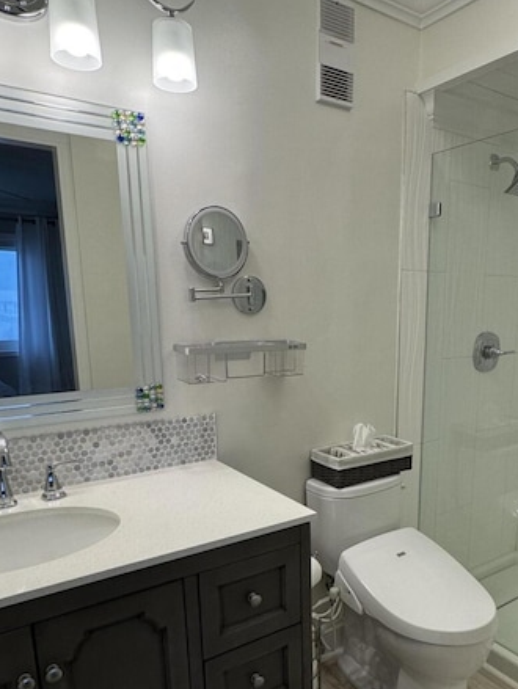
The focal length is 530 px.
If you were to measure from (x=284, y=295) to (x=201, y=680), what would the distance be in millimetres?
1166

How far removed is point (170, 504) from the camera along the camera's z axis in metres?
1.30

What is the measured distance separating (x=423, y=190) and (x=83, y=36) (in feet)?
4.18

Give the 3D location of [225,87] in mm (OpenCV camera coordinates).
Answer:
(-77, -733, 1711)

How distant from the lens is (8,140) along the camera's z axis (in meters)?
1.44

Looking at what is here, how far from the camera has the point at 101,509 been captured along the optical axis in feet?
4.27

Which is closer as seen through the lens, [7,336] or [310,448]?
[7,336]

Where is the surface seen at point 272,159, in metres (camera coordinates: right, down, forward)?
(0.06, -0.56, 1.79)

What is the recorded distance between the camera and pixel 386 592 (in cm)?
151

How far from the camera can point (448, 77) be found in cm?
197

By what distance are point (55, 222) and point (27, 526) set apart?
76 cm

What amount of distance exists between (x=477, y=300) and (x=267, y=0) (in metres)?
1.32

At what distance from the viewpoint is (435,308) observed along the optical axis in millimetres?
2183

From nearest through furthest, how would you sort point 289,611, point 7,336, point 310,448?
point 289,611, point 7,336, point 310,448

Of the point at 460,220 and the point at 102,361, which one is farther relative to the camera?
the point at 460,220

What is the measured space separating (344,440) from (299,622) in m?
0.85

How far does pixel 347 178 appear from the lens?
76.6 inches

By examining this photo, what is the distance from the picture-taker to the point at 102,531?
1291 millimetres

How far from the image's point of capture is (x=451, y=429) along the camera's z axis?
2217 millimetres

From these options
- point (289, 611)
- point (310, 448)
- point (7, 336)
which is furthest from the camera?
point (310, 448)

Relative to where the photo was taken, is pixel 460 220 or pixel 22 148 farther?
pixel 460 220

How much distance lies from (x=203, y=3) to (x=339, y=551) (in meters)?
1.71

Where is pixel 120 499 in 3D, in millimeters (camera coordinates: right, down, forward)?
(-341, 407, 1360)
